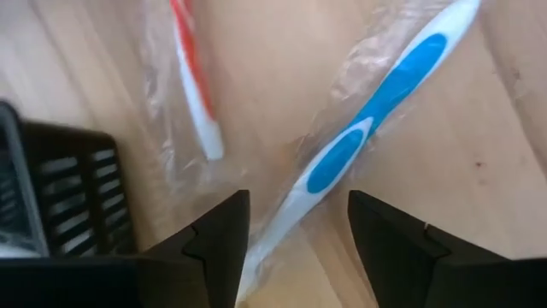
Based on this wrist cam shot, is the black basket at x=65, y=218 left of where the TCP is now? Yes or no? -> Yes.
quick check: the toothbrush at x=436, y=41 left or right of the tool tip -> For the toothbrush at x=436, y=41, it's right.
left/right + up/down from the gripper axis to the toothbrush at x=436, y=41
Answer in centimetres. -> The gripper should go 4.6 centimetres right and 6.0 centimetres up.
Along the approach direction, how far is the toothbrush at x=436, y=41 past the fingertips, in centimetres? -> Roughly 0.8 centimetres ahead of the tips.
